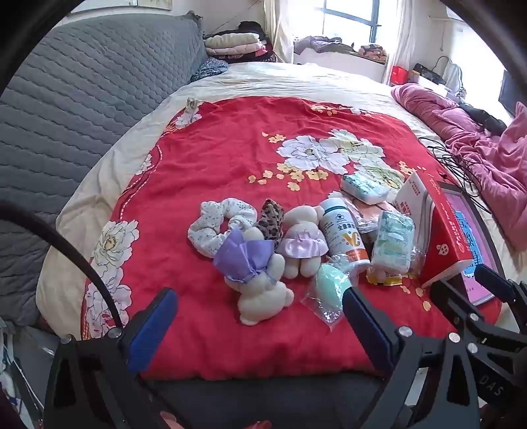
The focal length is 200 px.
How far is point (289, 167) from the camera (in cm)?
38.6
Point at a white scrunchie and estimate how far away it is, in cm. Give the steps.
Location: (219, 227)
Endpoints: (191, 243), (243, 201)
Size in the image = √((243 - 191)² + (243 - 201)²) = 67 px
True size ≈ 9.6 cm
Distance from the camera = focal length · true size / size in the image = 200 · 9.6 / 67 = 28.7 cm
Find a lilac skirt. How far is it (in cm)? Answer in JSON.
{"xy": [304, 244], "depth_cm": 23.9}
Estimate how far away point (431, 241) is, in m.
0.22
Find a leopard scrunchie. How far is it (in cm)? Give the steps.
Location: (271, 222)
Endpoints: (259, 218), (281, 228)
Size in the image = √((281 - 259)² + (228 - 218)²) = 24 px
True size ≈ 2.5 cm
Distance from the camera = focal length · true size / size in the image = 200 · 2.5 / 24 = 20.8 cm
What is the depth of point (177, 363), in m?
0.18
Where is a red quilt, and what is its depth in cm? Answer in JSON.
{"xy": [204, 158], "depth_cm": 39.6}
